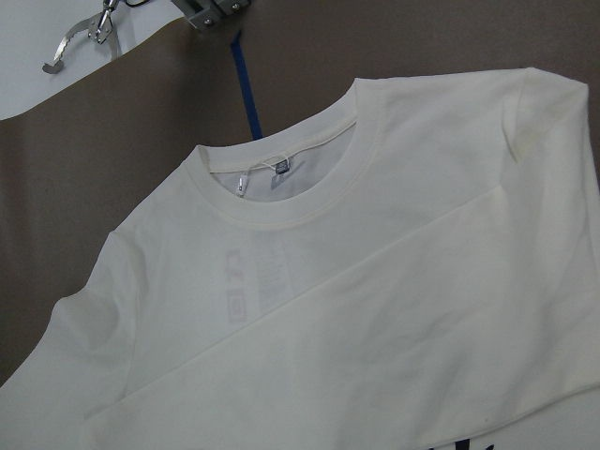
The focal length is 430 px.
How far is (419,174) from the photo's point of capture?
0.350 m

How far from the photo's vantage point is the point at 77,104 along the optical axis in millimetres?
513

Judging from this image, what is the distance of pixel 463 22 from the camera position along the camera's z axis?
0.355 meters

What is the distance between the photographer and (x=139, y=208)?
455 mm

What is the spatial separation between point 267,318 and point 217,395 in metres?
0.084

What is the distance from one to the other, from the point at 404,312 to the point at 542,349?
96 mm

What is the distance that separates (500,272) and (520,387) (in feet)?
0.262

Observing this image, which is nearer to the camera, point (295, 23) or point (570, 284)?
point (570, 284)

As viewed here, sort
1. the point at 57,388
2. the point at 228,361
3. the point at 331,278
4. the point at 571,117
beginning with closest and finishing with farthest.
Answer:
the point at 571,117 → the point at 331,278 → the point at 228,361 → the point at 57,388

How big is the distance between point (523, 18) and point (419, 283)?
8.77 inches

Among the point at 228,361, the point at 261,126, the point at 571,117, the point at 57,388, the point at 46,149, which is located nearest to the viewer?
the point at 571,117

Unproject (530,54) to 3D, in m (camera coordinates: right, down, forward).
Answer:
(0.176, -0.130, 0.332)

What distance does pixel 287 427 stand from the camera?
1.173 ft

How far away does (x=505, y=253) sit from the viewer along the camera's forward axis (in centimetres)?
31.8

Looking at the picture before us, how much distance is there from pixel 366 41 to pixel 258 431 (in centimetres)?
35.1

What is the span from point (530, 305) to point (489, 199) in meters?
0.081

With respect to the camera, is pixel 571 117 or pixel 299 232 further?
pixel 299 232

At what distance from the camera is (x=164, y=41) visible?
0.474m

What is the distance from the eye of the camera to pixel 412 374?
0.327 metres

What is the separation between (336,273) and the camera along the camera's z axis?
1.193ft

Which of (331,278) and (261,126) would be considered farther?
(261,126)

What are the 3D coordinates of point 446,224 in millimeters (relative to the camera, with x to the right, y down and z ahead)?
(113, 1, 336)

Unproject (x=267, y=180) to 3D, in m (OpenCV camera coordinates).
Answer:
(-0.031, -0.040, 0.402)
